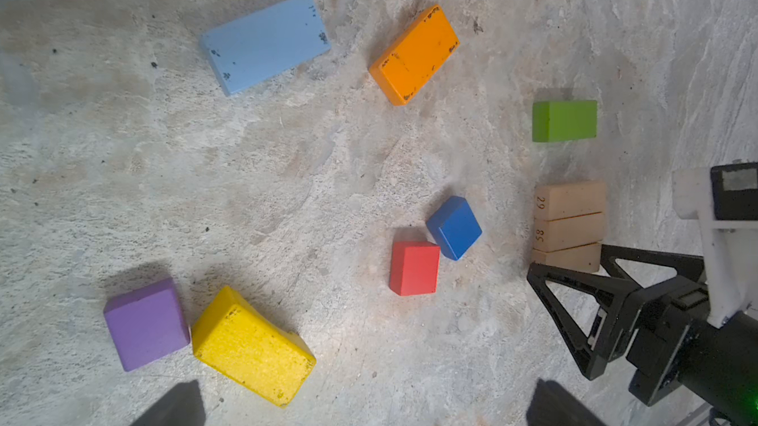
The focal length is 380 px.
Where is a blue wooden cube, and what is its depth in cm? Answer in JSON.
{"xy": [255, 48], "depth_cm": 19.0}
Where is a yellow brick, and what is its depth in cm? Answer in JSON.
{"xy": [255, 353], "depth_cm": 19.1}
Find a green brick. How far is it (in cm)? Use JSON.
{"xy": [566, 121], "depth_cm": 30.4}
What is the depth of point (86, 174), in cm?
17.5
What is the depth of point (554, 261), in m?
0.316
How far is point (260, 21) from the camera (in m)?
0.190
